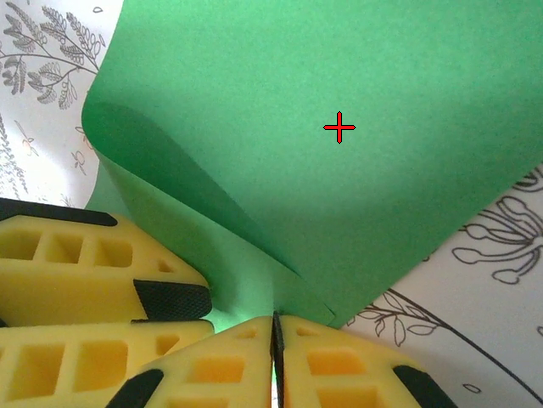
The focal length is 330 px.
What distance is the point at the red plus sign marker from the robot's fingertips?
59mm
